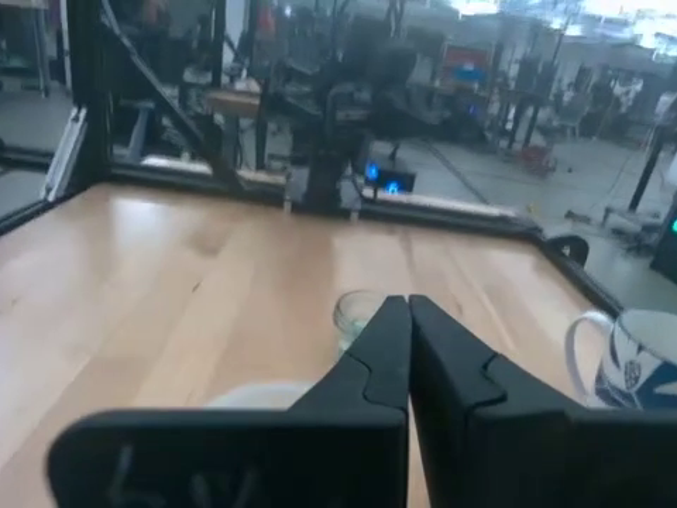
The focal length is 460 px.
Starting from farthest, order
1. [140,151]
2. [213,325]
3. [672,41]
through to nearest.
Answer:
[672,41], [140,151], [213,325]

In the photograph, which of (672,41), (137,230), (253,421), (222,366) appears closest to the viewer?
(253,421)

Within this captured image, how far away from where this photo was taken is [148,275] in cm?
49.2

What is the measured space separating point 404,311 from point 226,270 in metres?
0.457

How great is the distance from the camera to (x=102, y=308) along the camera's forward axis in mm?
426

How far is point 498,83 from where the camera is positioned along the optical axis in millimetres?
3949

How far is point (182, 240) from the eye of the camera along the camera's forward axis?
0.587 metres

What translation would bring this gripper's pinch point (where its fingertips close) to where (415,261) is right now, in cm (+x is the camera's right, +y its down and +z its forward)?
(9.2, -0.8, 52.9)

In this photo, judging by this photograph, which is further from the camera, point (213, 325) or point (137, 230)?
point (137, 230)

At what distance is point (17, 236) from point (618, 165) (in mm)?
4525

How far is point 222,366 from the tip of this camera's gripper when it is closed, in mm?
299

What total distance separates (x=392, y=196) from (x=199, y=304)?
0.491 m

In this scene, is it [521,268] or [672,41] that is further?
[672,41]

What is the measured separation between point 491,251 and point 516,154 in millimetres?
3786

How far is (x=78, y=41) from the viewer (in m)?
0.669

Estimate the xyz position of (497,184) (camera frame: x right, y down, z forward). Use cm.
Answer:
(139.0, -61.0, 394.4)

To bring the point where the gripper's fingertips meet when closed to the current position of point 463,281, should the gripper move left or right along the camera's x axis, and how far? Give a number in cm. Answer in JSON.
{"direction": "right", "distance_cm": 14.9}

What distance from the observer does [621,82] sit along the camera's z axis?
3.801m

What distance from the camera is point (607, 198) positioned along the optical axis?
13.250 feet

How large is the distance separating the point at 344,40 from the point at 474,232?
381mm

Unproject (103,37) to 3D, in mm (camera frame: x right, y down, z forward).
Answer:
(-340, -315, 681)

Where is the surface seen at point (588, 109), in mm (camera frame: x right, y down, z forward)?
(2205, -1273, 3910)

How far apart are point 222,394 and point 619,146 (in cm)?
453.0

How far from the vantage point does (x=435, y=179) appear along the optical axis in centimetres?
366.7

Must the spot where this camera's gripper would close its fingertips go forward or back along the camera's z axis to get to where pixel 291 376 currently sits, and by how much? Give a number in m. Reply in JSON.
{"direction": "forward", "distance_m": 0.269}

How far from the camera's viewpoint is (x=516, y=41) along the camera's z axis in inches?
150.66

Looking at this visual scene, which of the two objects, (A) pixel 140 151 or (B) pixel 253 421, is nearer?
(B) pixel 253 421
